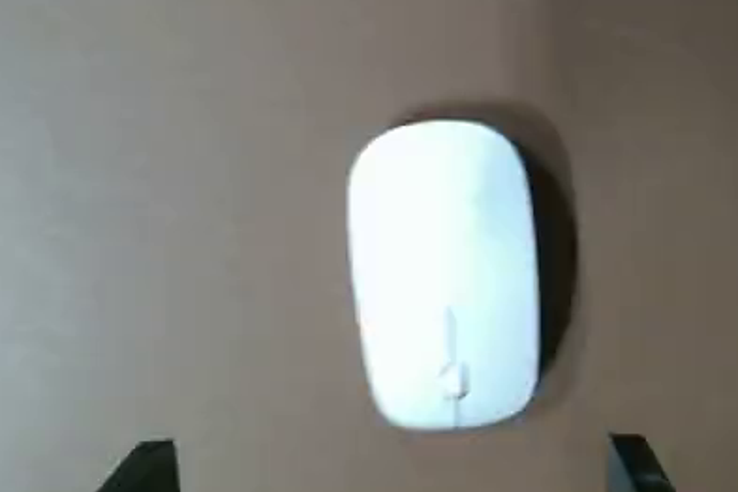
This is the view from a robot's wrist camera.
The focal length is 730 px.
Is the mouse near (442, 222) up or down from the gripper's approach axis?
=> Shift up.
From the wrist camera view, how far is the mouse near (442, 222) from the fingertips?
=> 87 mm from the fingertips.
